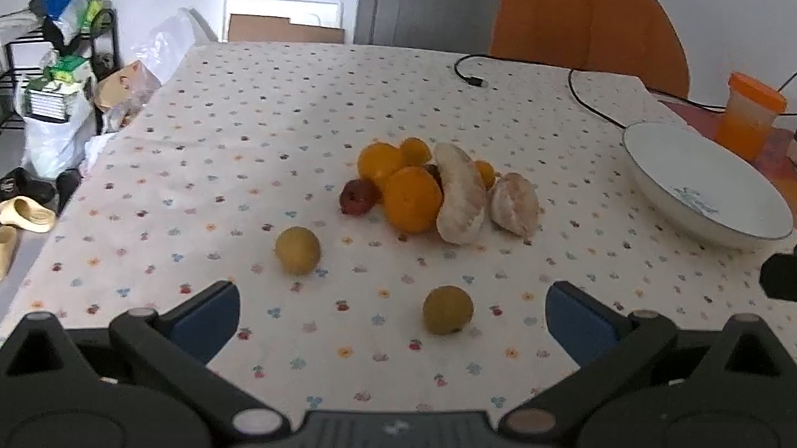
<question>If the small yellow-green round fruit at (297, 246) and the orange cup swapped places, would the small yellow-green round fruit at (297, 246) look bigger to the camera afterward?</question>
<answer>no</answer>
<question>Sweeping a vertical line from the image's left edge toward its right, would it reach the orange cup before the dark red fruit at (360, 195)?</question>
<answer>no</answer>
<question>Splitting the image down the middle and listing items per half, on which half's list, left or right, does the orange cup appear?</question>
<answer>right</answer>
<question>If a function returns true when its first argument is farther from the camera, does `check(the orange cup, the dark red fruit at (360, 195))` return true?</question>
<answer>yes</answer>
<question>When handing tools across in bottom-to-top image order, which of the orange cup or the small yellow-green round fruit at (297, 246) passes over last?</question>
<answer>the orange cup</answer>
